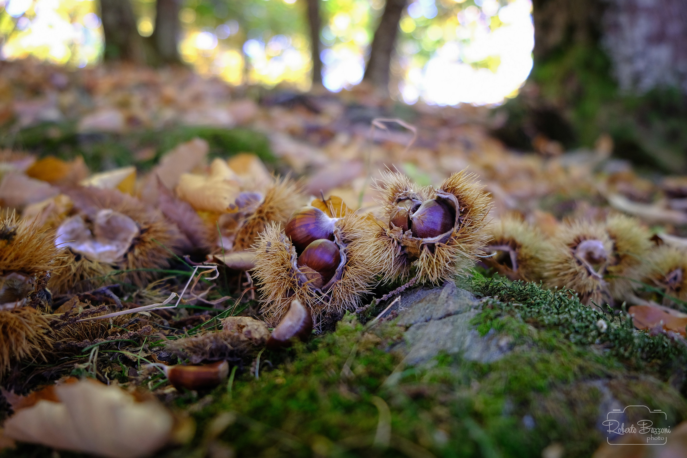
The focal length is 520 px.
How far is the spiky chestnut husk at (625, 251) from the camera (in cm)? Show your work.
Endpoints: (621, 214), (622, 300)
True size ~ 7.3 cm
Size in the image = sqrt((622 - 621)**2 + (300 - 214)**2) = 86 px
Depth = focal length * true size / size in the image = 520 * 7.3 / 86 = 44.1 cm
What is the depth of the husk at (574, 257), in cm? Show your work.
Endpoints: (582, 220), (583, 303)
True size ~ 7.1 cm
Size in the image = sqrt((583 - 582)**2 + (303 - 220)**2) = 83 px
Depth = focal length * true size / size in the image = 520 * 7.1 / 83 = 44.5 cm
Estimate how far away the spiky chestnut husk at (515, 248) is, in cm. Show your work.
Endpoints: (484, 248), (548, 248)
True size ~ 5.2 cm
Size in the image = 548 - 484 = 64 px
Depth = focal length * true size / size in the image = 520 * 5.2 / 64 = 42.2 cm
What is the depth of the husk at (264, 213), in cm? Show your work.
Endpoints: (232, 246), (302, 188)
True size ~ 7.7 cm
Size in the image = sqrt((302 - 232)**2 + (246 - 188)**2) = 91 px
Depth = focal length * true size / size in the image = 520 * 7.7 / 91 = 44.0 cm
